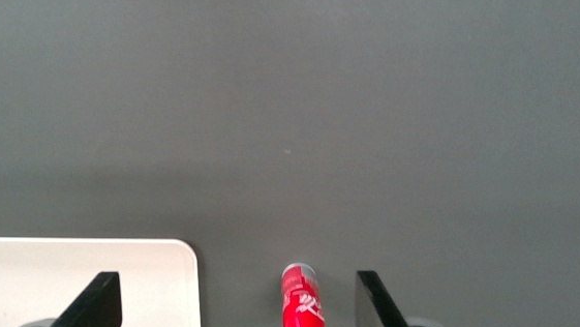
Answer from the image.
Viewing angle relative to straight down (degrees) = 15
